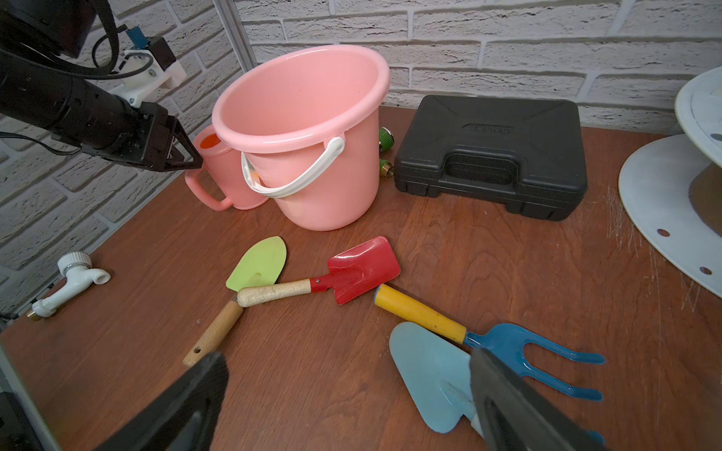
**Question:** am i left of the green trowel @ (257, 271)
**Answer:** No

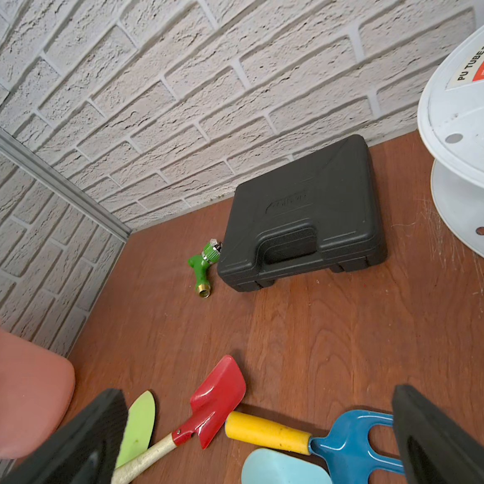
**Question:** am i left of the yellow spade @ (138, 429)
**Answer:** No

